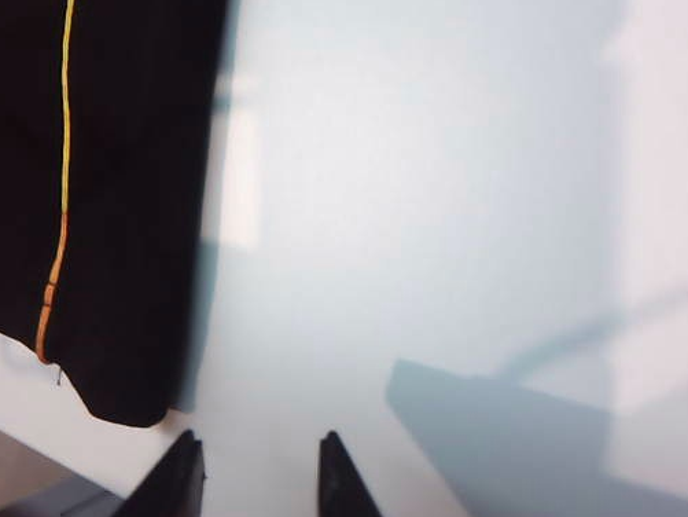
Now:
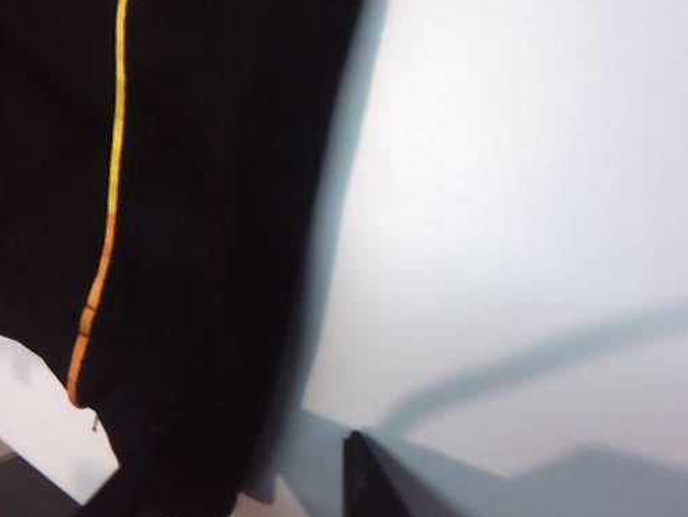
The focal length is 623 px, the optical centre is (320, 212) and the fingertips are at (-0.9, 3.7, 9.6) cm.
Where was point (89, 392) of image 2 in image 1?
[53, 347]
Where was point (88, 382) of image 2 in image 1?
[52, 340]
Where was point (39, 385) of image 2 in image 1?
[23, 369]
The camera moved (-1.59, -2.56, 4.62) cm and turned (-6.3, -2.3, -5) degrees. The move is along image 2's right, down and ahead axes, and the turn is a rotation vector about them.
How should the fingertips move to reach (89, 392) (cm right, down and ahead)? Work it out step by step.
In image 1: (53, 347)
Lens distortion: small
Corrected for the turn = (53, 347) rotated by (6.3, 2.3, 5) degrees = (79, 253)
Disparity in y = 253 - 392 = -139 px
Pixels from centre = 253 - 212 = 41 px
Depth = (focal length * move down - pixels from centre * move ahead) / disparity = (623 * (-2.56) - 41 * 4.62) / (-139) = (-1594.88 - 189.42) / (-139) = -1784.3 / (-139) = 12.8 cm
Right of the camera = (x - centre x) * depth / focal length = (89 - 320) * 12.8 / 623 = -4.7 cm
Down from the camera = (y - centre y) * depth / focal length = (392 - 212) * 12.8 / 623 = 3.7 cm
Offset = (right, down, depth) - fingertips = (-4.7, 3.7, 12.8) - (-0.9, 3.7, 9.6) = (-3.8, 0.0, 3.2) cm
Would closing now pinch that exact spot? no
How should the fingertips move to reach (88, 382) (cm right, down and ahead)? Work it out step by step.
In image 1: (52, 340)
Lens distortion: small
Corrected for the turn = (52, 340) rotated by (6.3, 2.3, 5) degrees = (78, 247)
Disparity in y = 247 - 382 = -135 px
Pixels from centre = 247 - 212 = 35 px
Depth = (focal length * move down - pixels from centre * move ahead) / disparity = (623 * (-2.56) - 35 * 4.62) / (-135) = (-1594.88 - 161.7) / (-135) = -1756.58 / (-135) = 13.0 cm
Right of the camera = (x - centre x) * depth / focal length = (88 - 320) * 13.0 / 623 = -4.8 cm
Down from the camera = (y - centre y) * depth / focal length = (382 - 212) * 13.0 / 623 = 3.5 cm
Offset = (right, down, depth) - fingertips = (-4.8, 3.5, 13.0) - (-0.9, 3.7, 9.6) = (-3.9, -0.2, 3.4) cm
Would closing now pinch that exact spot? no
